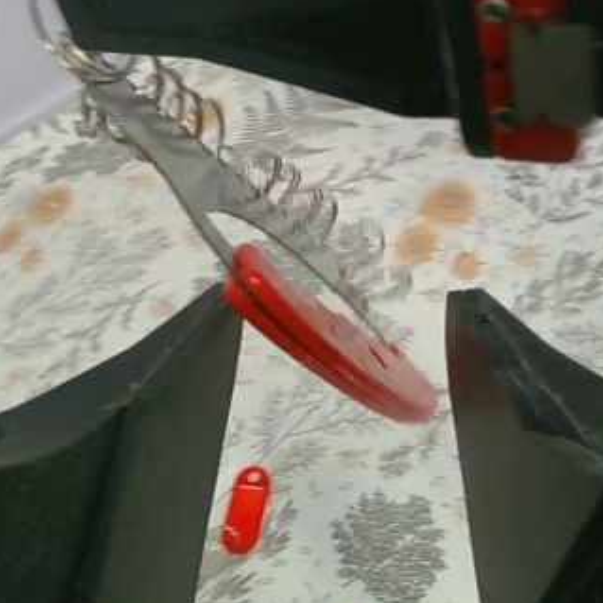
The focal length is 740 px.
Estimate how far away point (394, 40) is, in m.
0.09
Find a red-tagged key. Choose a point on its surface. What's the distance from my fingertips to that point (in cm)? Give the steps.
Where the fingertips would meet: pixel (339, 307), depth ~ 14.9 cm
Red-tagged key: pixel (250, 492), depth ~ 41.6 cm
Ahead = object depth - fingertip depth = 41.6 - 14.9 = 26.7 cm
Right of the fingertips ~ -5.7 cm
Down from the fingertips ~ 13.9 cm
Total distance = sqrt(ahead**2 + right**2 + down**2) = sqrt(26.7**2 + (-5.7)**2 + 13.9**2) = 30.6 cm
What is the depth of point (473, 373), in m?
0.12
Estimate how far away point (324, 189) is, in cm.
54.9
